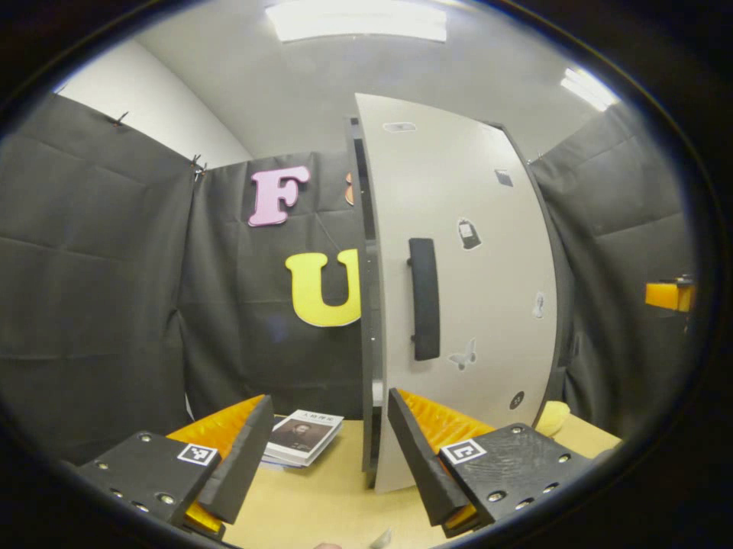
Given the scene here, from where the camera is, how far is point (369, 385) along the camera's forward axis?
0.38 meters

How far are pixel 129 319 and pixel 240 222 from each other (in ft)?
2.32

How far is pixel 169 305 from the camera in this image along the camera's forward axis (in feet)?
2.60

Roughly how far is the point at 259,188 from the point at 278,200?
0.14 metres

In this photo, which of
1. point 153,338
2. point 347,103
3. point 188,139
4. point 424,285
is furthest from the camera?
point 347,103

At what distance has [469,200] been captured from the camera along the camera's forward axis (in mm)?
409

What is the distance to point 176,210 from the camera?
2.929 feet

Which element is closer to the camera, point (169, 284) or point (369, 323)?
point (369, 323)

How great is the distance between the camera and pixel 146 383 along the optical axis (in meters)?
0.56

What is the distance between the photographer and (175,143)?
1.10 m

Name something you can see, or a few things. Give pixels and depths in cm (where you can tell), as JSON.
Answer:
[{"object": "desk", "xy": [314, 496]}, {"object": "handle", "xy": [424, 299], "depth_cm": 35.6}, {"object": "book", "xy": [305, 436], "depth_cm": 54.7}]

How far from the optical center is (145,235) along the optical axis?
698 millimetres

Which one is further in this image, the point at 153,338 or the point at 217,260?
the point at 217,260

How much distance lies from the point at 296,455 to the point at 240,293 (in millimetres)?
762

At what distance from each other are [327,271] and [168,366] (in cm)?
85.1

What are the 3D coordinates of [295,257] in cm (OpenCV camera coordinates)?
(-29.5, -8.2, 97.9)

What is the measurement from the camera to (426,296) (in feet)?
1.17

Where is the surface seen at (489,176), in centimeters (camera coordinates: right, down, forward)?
(26.9, -23.0, 43.0)
